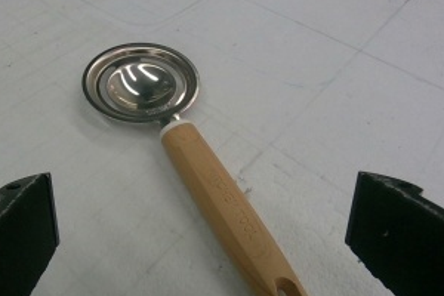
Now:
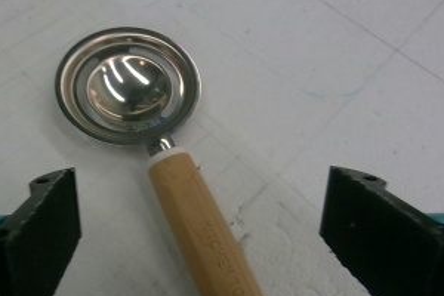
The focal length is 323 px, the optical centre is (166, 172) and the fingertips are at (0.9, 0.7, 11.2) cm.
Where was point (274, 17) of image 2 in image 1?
[255, 33]
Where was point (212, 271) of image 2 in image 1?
[225, 213]
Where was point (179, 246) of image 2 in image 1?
[192, 198]
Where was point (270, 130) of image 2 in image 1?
[260, 112]
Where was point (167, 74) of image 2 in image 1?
[172, 75]
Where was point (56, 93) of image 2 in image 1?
[83, 90]
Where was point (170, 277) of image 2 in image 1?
[185, 224]
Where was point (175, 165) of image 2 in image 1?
[183, 130]
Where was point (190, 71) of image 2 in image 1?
[190, 70]
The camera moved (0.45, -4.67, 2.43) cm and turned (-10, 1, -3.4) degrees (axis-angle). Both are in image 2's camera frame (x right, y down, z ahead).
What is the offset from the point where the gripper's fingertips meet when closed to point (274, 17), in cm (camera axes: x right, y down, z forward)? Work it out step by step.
In image 1: (255, 33)
Lens distortion: small
Without the rotation = (255, 33) rotated by (10, -1, 3.4) degrees = (268, -33)
Disparity in y = -33 − 17 = -50 px
Pixels from centre = -33 − 172 = -205 px
Depth = (focal length × move down − pixels from centre × move ahead) / disparity = (323 × (-4.67) − (-205) × 2.43) / (-50) = (-1508.41 − (-498.15)) / (-50) = -1010.26 / (-50) = 20.2 cm
Right of the camera = (x − centre x) × depth / focal length = (274 − 166) × 20.2 / 323 = 6.8 cm
Down from the camera = (y − centre y) × depth / focal length = (17 − 172) × 20.2 / 323 = -9.7 cm
From the fingertips = (right, down, depth) − fingertips = (6.8, -9.7, 20.2) − (0.9, 0.7, 11.2) = (5.9, -10.4, 9.0) cm
Between the fingers? no
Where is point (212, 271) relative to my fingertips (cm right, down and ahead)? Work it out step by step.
In image 1: (225, 213)
Lens distortion: small
Without the rotation = (225, 213) rotated by (10, -1, 3.4) degrees = (218, 160)
Disparity in y = 160 − 271 = -111 px
Pixels from centre = 160 − 172 = -12 px
Depth = (focal length × move down − pixels from centre × move ahead) / disparity = (323 × (-4.67) − (-12) × 2.43) / (-111) = (-1508.41 − (-29.16)) / (-111) = -1479.25 / (-111) = 13.3 cm
Right of the camera = (x − centre x) × depth / focal length = (212 − 166) × 13.3 / 323 = 1.9 cm
Down from the camera = (y − centre y) × depth / focal length = (271 − 172) × 13.3 / 323 = 4.1 cm
From the fingertips = (right, down, depth) − fingertips = (1.9, 4.1, 13.3) − (0.9, 0.7, 11.2) = (1.0, 3.4, 2.1) cm
Between the fingers? no
